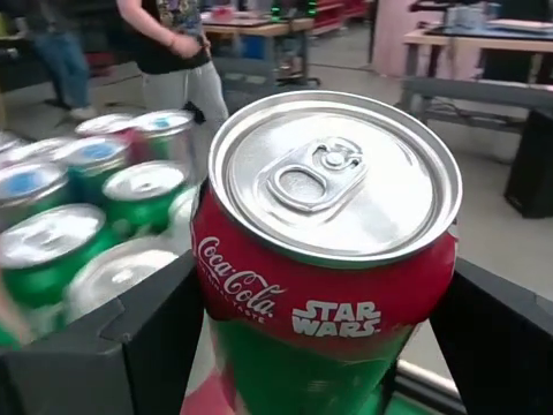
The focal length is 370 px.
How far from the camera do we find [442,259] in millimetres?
77

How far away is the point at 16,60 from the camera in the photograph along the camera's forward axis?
379.4cm

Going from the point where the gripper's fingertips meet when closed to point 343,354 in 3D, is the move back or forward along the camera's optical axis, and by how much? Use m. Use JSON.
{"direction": "back", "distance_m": 0.032}

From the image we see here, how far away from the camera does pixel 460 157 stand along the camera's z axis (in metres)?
2.634

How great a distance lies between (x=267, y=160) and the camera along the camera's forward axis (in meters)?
0.082

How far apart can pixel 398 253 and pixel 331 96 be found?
46mm

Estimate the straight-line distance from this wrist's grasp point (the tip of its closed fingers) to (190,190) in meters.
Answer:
0.165

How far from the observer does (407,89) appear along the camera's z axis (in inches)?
105.35

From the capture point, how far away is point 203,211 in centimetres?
8.2

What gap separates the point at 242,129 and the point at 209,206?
0.064 ft

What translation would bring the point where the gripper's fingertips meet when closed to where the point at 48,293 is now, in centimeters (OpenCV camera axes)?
(-13.6, 2.9, 9.6)

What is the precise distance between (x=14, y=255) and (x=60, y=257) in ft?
0.082

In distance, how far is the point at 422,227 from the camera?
0.073 meters

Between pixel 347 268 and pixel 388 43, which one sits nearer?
pixel 347 268

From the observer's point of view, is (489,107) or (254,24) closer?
(489,107)

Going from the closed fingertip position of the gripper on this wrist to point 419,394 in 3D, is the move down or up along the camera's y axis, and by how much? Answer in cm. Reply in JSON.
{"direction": "down", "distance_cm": 17.8}

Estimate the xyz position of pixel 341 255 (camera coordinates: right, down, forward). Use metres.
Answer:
(0.012, 0.009, 0.068)

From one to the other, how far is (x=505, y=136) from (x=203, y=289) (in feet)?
11.023

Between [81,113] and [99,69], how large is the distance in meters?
1.632

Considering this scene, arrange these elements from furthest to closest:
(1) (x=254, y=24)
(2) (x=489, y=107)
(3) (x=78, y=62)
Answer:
1. (3) (x=78, y=62)
2. (1) (x=254, y=24)
3. (2) (x=489, y=107)

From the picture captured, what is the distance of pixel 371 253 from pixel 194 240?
39 mm

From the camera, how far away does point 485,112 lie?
2605 mm

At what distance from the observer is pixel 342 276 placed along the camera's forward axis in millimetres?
70

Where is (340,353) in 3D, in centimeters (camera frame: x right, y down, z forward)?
(1.3, 3.0, 7.7)

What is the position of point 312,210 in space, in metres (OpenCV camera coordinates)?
(0.007, 0.001, 0.073)

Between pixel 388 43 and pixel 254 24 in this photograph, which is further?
pixel 388 43

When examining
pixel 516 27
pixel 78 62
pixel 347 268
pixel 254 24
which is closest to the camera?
pixel 347 268
